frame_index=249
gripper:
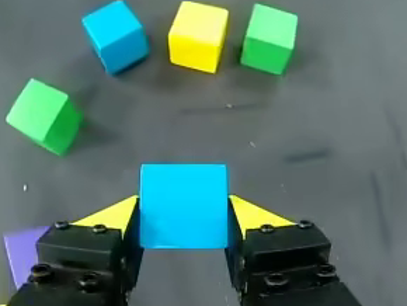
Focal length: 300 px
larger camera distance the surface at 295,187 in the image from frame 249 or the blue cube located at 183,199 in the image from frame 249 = the surface at 295,187 in the image from frame 249
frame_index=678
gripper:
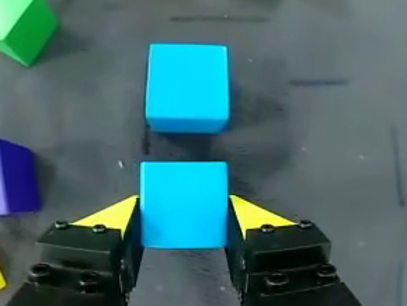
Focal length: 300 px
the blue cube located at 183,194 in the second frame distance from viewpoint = 4 inches
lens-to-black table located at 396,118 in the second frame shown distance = 6 inches
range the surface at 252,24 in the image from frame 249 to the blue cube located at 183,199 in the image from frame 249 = 5 inches
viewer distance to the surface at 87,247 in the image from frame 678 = 3 inches
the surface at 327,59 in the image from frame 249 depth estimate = 8 inches
